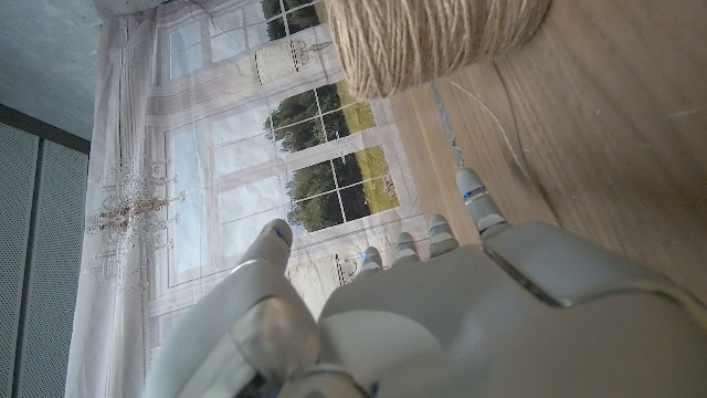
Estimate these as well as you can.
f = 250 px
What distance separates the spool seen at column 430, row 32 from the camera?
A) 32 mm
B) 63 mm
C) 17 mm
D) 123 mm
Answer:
D) 123 mm
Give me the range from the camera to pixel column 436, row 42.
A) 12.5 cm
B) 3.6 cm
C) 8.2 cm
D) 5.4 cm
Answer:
A) 12.5 cm
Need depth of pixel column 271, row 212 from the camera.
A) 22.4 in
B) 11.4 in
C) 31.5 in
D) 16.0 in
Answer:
A) 22.4 in
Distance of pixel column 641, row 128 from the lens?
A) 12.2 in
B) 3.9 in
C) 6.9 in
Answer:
B) 3.9 in
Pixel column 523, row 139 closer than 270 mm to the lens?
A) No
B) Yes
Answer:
B) Yes
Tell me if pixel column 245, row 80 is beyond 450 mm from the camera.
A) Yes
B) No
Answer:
A) Yes
